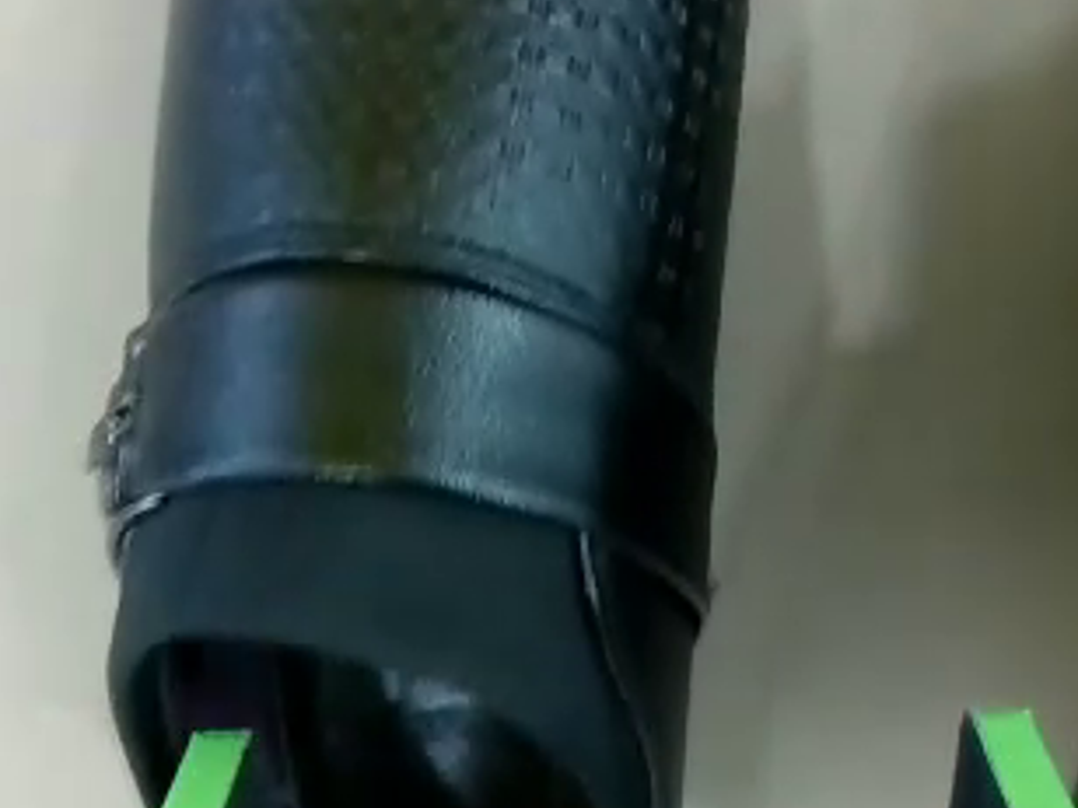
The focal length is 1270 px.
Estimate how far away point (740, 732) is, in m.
0.230
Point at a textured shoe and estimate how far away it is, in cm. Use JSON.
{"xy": [411, 417], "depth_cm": 12.8}
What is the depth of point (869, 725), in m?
0.226
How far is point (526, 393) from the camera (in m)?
0.132
